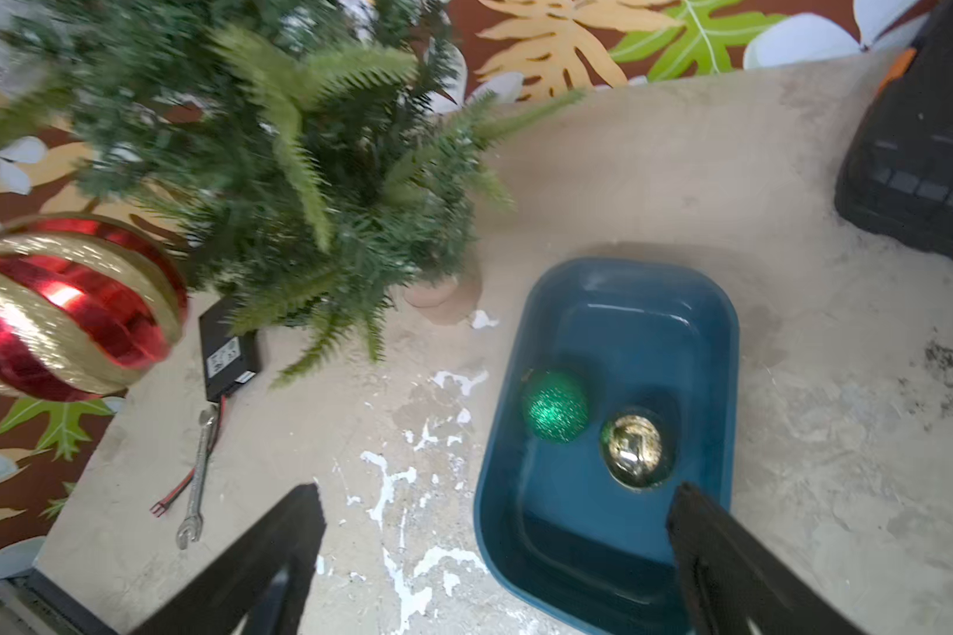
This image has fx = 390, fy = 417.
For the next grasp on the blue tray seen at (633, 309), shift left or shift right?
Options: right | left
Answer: right
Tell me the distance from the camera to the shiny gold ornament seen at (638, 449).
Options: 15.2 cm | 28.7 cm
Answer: 28.7 cm
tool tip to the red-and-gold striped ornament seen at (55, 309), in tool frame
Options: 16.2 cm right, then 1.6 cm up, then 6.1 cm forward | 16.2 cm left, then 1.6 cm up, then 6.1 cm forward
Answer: 16.2 cm left, then 1.6 cm up, then 6.1 cm forward
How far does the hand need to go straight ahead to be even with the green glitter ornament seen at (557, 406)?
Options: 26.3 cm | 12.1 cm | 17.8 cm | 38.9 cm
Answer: 17.8 cm
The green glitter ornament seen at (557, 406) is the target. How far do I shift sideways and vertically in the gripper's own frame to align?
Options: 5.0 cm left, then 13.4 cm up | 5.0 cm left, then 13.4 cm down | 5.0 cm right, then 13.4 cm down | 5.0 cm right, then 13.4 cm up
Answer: 5.0 cm right, then 13.4 cm down
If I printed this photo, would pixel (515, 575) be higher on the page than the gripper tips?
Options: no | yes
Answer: no
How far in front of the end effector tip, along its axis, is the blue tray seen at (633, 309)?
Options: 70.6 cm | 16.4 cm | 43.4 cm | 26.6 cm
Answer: 26.6 cm
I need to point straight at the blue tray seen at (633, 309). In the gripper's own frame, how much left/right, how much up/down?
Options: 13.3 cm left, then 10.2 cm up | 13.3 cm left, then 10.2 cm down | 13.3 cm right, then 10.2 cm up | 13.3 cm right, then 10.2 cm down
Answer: 13.3 cm right, then 10.2 cm down
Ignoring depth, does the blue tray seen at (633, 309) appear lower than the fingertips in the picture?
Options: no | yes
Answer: no
